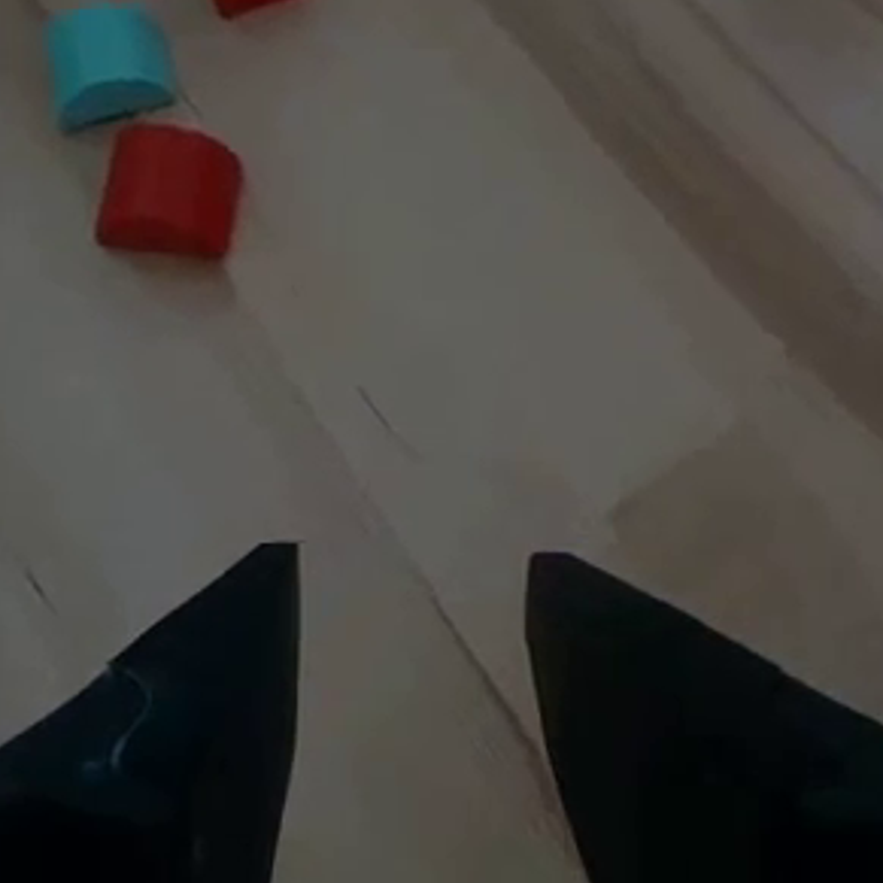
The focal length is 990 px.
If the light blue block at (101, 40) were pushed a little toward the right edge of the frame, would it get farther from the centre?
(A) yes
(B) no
(B) no
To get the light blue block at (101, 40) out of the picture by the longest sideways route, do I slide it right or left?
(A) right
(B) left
(A) right
